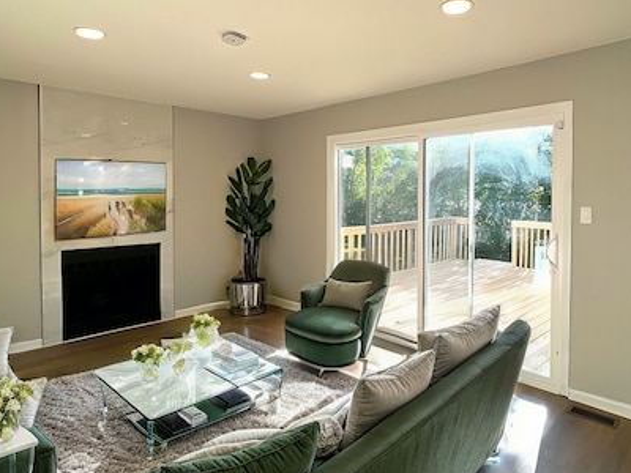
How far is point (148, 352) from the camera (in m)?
2.674
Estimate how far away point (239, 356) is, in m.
3.150
